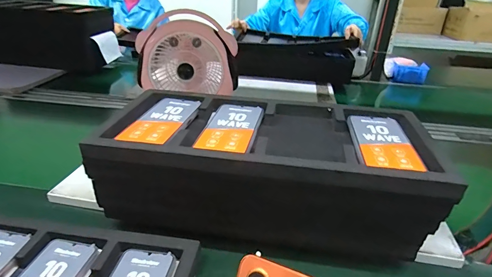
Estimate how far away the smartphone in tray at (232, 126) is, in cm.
49.8
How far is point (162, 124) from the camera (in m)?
0.508
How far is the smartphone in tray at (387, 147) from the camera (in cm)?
46.7
